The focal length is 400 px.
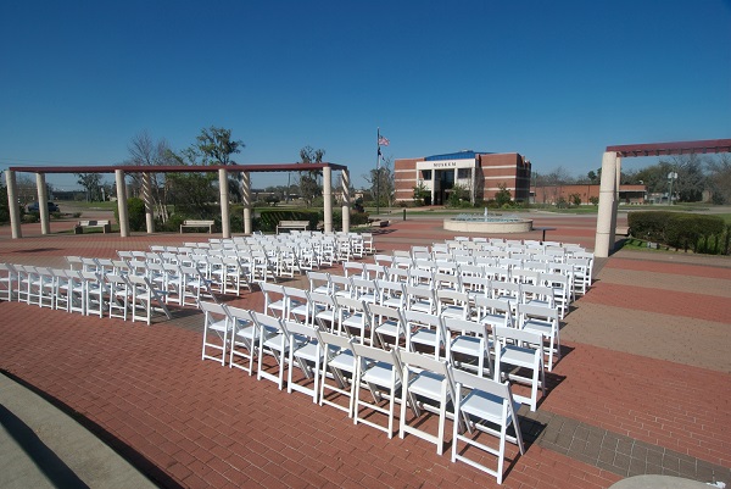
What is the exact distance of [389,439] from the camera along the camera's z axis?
3766mm

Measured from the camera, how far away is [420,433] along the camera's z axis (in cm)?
367

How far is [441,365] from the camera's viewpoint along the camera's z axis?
10.9 ft

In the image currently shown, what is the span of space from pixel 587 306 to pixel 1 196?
44.5 meters

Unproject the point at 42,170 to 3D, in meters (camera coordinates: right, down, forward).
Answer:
(-17.44, -4.01, 21.70)

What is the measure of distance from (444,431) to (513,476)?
2.28ft

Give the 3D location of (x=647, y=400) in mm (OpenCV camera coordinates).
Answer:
(3166, 1751, 4520)

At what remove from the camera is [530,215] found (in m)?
43.6

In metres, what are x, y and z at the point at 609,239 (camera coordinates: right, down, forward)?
(9.53, -0.19, 15.70)

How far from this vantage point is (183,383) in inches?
192

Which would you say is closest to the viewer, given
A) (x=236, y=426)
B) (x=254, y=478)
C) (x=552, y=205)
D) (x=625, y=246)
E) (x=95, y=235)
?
(x=254, y=478)

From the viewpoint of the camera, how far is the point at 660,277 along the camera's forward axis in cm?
1166

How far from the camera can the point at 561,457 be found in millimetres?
3504

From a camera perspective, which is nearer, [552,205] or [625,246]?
[625,246]

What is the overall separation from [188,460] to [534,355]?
3.59 meters

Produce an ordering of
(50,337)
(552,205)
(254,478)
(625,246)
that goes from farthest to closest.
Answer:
(552,205) > (625,246) > (50,337) > (254,478)

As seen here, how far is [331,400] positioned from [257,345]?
73.0 inches

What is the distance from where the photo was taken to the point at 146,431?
3875mm

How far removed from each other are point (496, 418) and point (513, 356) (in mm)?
1414

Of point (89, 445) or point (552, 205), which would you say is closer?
point (89, 445)

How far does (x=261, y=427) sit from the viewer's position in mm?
3963

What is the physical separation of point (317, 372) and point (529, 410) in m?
2.30

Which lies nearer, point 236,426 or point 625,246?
point 236,426
